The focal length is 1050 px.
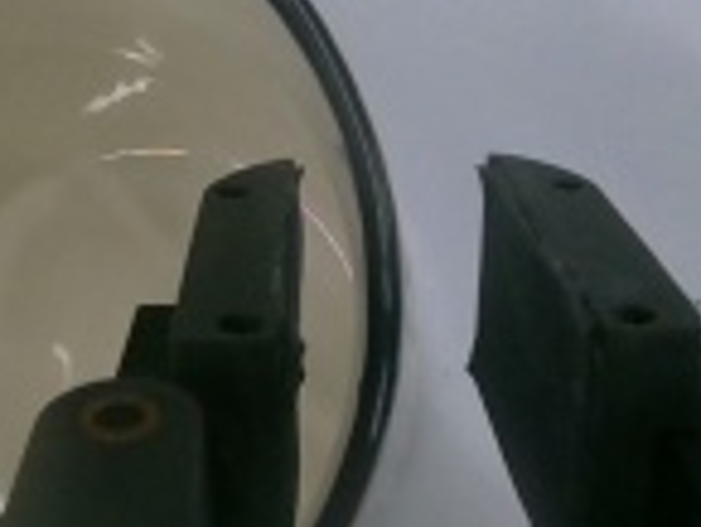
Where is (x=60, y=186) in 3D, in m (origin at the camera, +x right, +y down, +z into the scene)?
(-0.050, -0.013, 0.179)

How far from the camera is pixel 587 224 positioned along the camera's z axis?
9.1 centimetres

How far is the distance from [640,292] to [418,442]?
0.331 ft

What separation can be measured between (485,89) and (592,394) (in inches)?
4.62

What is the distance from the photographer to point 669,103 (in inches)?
7.23

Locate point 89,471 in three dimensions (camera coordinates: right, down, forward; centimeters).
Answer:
(-1.6, 1.3, 6.5)

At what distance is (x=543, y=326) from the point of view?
8.8 cm

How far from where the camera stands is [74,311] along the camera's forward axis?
0.18 m

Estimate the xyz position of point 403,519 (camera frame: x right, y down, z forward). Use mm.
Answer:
(8, 41, 175)

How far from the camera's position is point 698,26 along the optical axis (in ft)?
0.61

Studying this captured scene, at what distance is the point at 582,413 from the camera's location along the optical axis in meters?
0.08

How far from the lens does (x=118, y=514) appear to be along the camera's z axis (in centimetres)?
6.2

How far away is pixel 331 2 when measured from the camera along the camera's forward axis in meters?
0.19

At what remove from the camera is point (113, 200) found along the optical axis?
18.0 cm
